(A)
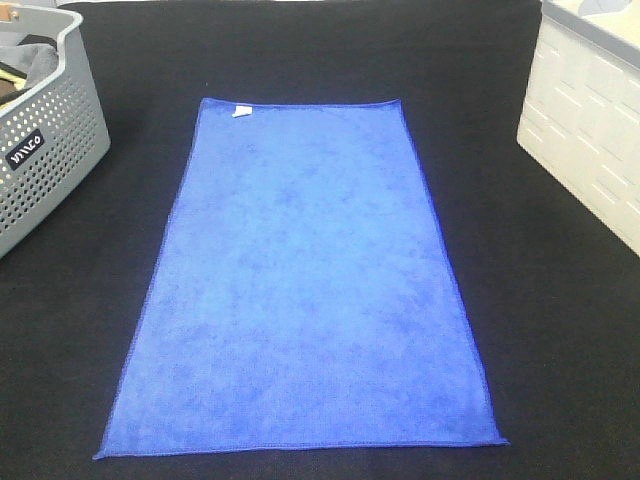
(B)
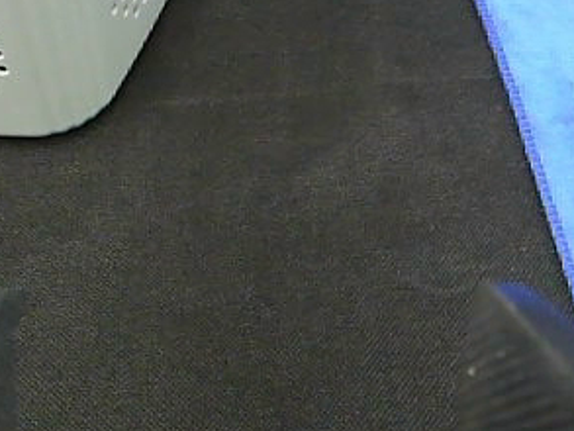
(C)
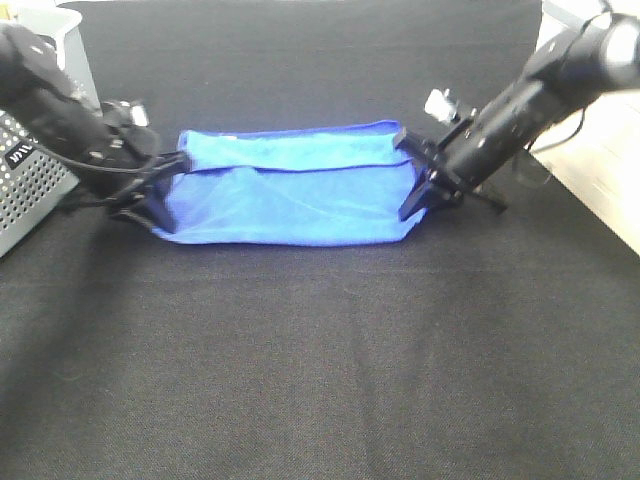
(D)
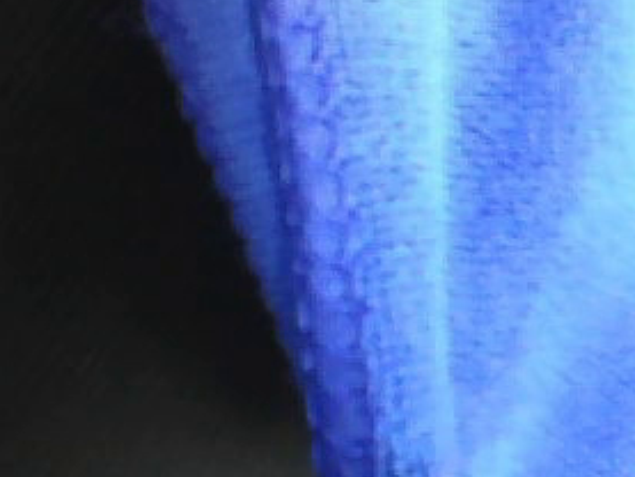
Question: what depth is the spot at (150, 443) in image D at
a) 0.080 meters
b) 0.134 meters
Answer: b

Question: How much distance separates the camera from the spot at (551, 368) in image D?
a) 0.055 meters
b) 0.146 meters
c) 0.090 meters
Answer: b

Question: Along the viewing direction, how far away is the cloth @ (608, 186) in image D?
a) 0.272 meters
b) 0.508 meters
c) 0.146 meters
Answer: c

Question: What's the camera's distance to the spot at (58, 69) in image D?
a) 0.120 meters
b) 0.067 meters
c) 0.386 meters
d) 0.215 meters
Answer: a

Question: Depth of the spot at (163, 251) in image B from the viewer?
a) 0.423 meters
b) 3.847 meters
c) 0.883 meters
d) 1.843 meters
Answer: a

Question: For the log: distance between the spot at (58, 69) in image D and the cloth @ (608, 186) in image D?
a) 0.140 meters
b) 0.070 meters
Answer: b

